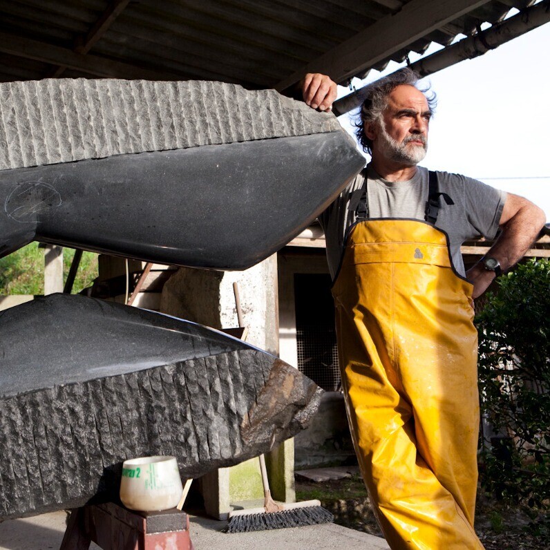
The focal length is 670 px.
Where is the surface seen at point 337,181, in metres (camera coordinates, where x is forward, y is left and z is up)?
(0.75, -0.07, 0.10)

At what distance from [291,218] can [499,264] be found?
5.44ft

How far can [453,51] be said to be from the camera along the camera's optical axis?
117 inches

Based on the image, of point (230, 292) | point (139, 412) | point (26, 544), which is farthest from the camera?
point (230, 292)

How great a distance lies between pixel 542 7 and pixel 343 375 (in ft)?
5.78

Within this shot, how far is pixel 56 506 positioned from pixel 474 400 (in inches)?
58.0

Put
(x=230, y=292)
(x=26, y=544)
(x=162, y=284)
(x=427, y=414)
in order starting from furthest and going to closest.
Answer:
(x=162, y=284) → (x=230, y=292) → (x=26, y=544) → (x=427, y=414)

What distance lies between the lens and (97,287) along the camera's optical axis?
5562 millimetres

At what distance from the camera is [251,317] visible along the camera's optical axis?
418 centimetres

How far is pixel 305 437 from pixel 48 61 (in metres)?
4.32

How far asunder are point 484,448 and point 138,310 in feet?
11.7

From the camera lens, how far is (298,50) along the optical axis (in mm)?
3178

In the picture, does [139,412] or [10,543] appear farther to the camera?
[10,543]

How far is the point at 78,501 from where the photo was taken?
741 millimetres

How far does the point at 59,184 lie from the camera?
2.21 feet

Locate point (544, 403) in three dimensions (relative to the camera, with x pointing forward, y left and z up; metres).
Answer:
(3.55, -1.43, -0.69)

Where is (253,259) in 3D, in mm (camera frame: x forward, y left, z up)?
(731, 24, 17)

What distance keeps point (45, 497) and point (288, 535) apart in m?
3.04

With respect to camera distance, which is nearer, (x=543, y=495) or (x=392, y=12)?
(x=392, y=12)

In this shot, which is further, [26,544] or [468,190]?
[26,544]

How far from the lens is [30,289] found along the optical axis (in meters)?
11.1

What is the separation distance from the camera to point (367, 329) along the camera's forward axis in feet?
6.28

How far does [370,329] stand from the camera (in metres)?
1.91
